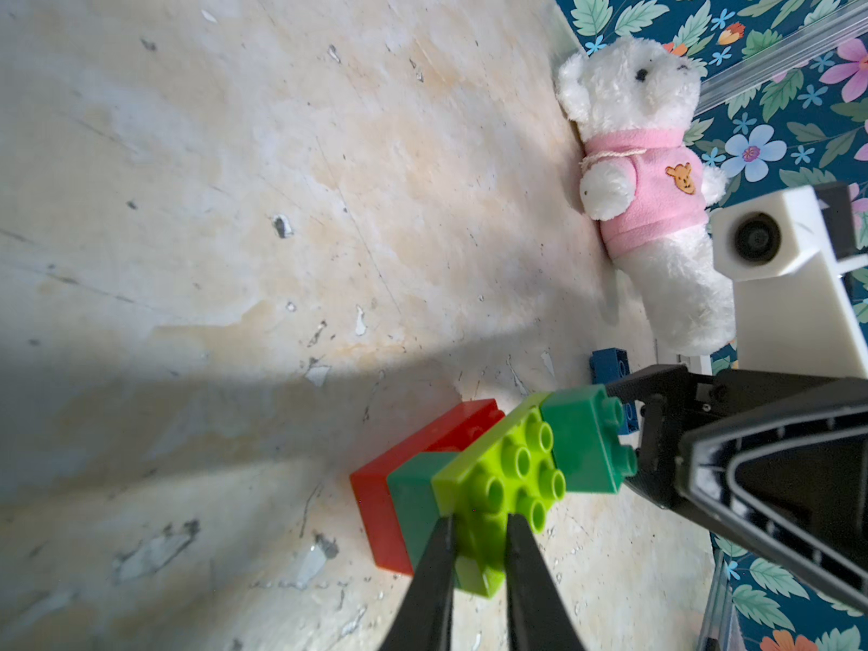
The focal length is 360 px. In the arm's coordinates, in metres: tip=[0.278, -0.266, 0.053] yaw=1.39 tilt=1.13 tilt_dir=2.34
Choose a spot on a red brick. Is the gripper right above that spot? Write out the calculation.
Red brick: at (377, 491)
Going straight down, the gripper lands at: (485, 533)
Gap right in the picture ≈ -0.013 m
Gap up in the picture ≈ 0.009 m
Picture right, in the arm's axes = (cos(yaw), sin(yaw)) = (cos(1.39), sin(1.39)) = (0.180, 0.984)
Picture up, in the arm's axes = (-sin(yaw), cos(yaw)) = (-0.984, 0.180)
Move = gap right * picture right + gap up * picture up = -0.013 * (0.180, 0.984) + 0.009 * (-0.984, 0.180) = (-0.011, -0.011) m
Target = tip + move = (0.278, -0.266) + (-0.011, -0.011) = (0.267, -0.277) m
Length of the move = sqrt((-0.011)^2 + (-0.011)^2) = 0.016 m
Lined up (within 0.02 m)? 0.016 < 0.02, so yes
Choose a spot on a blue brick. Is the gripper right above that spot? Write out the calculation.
Blue brick: at (608, 364)
Going straight down, the gripper lands at: (485, 533)
Gap right in the picture ≈ 0.185 m
Gap up in the picture ≈ 0.086 m
Picture right, in the arm's axes = (cos(yaw), sin(yaw)) = (cos(1.39), sin(1.39)) = (0.180, 0.984)
Picture up, in the arm's axes = (-sin(yaw), cos(yaw)) = (-0.984, 0.180)
Move = gap right * picture right + gap up * picture up = 0.185 * (0.180, 0.984) + 0.086 * (-0.984, 0.180) = (-0.051, 0.198) m
Target = tip + move = (0.278, -0.266) + (-0.051, 0.198) = (0.227, -0.068) m
Length of the move = sqrt((-0.051)^2 + 0.198^2) = 0.204 m
Lined up (within 0.02 m)? 0.204 >= 0.02, so no
